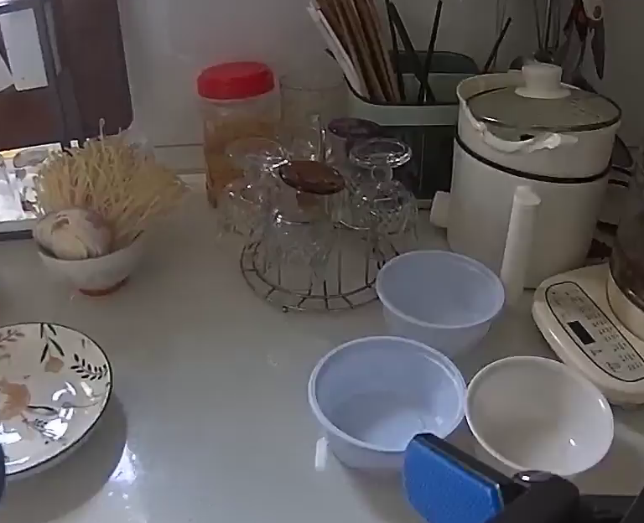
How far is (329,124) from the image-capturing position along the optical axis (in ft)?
2.121

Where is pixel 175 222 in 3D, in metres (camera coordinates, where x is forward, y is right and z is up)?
(0.733, -0.175, 0.048)

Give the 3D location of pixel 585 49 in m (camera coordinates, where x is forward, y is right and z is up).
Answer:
(0.666, 0.323, 0.250)

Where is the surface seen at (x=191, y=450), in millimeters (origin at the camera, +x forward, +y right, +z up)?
(451, -97, -144)

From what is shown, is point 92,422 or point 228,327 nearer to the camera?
point 92,422

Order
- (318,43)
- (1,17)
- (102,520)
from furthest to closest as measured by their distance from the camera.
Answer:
(318,43) → (1,17) → (102,520)

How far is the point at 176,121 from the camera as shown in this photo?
2.595 feet

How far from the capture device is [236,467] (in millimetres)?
440

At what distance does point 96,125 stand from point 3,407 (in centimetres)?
38.1

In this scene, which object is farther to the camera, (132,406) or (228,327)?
(228,327)

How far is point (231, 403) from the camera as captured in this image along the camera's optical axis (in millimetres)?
495

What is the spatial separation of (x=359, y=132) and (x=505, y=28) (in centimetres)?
24.6

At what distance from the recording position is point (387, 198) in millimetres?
605

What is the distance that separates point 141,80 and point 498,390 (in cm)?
57.4

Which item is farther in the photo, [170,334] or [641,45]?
[641,45]

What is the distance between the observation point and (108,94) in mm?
701

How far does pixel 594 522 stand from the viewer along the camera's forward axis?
0.274 feet

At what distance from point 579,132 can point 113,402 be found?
472mm

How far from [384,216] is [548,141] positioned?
0.174m

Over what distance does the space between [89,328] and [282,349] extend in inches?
7.45

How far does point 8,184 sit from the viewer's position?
0.721m

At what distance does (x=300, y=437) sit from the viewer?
1.536 feet

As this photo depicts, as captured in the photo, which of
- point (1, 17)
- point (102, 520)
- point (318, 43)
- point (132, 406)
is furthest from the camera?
point (318, 43)
